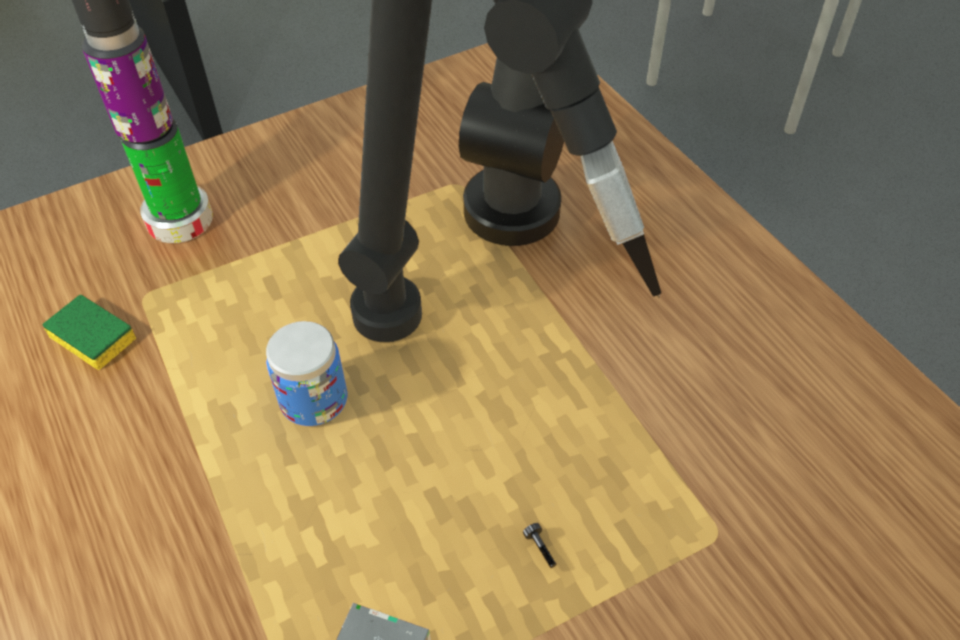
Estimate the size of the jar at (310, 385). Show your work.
Real span ≈ 11.3 cm
Edge pixels: (291, 323), (322, 422)
Apparent span = √((322 − 291)² + (422 − 323)²) = 104 px
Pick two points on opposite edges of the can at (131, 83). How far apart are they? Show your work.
Real span ≈ 6.4 cm
Edge pixels: (100, 94), (157, 75)
Apparent span = √((157 − 100)² + (94 − 75)²) = 60 px
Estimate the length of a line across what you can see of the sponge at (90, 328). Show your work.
Real span ≈ 6.2 cm
Edge pixels: (74, 352), (104, 309)
Apparent span = √((104 − 74)² + (352 − 309)²) = 52 px
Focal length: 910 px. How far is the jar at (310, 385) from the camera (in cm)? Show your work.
Distance = focal length × real span ÷ apparent span = 910 × 11.3 ÷ 104 = 98.9 cm
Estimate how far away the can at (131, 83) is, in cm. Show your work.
Distance = focal length × real span ÷ apparent span = 910 × 6.4 ÷ 60 = 97.1 cm
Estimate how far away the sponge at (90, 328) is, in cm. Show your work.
Distance = focal length × real span ÷ apparent span = 910 × 6.2 ÷ 52 = 108.5 cm
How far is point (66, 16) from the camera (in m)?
2.635
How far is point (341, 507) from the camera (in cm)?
93.4
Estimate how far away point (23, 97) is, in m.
2.399
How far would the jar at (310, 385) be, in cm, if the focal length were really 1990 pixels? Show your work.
Distance = focal length × real span ÷ apparent span = 1990 × 11.3 ÷ 104 = 216.2 cm
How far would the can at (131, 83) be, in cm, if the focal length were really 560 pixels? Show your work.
Distance = focal length × real span ÷ apparent span = 560 × 6.4 ÷ 60 = 59.7 cm
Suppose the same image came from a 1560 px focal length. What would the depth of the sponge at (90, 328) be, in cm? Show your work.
Distance = focal length × real span ÷ apparent span = 1560 × 6.2 ÷ 52 = 186.0 cm
